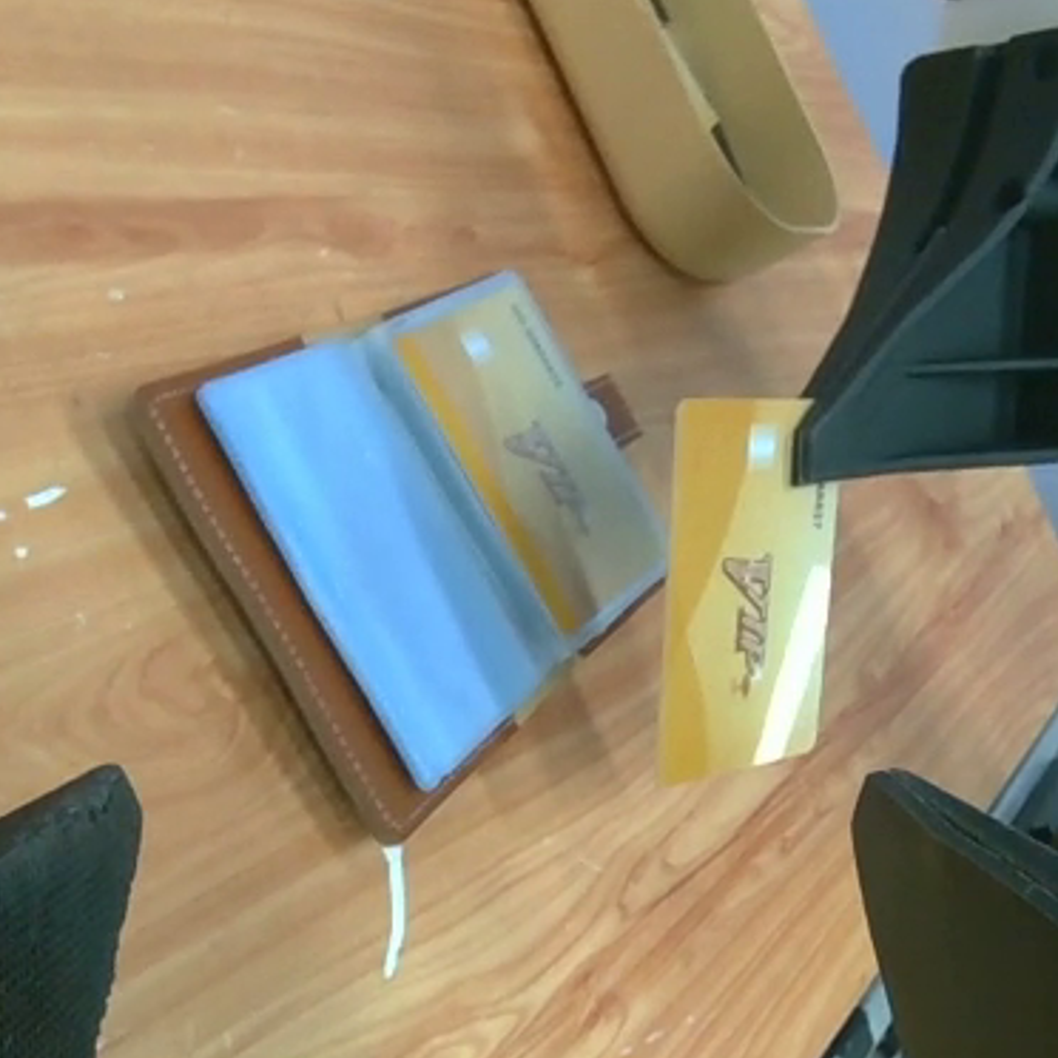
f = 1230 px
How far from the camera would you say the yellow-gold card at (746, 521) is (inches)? 11 in
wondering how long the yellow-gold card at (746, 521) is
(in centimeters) 8 cm
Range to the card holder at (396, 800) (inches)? 10 in
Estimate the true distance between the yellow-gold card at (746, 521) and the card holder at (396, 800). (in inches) 4 in
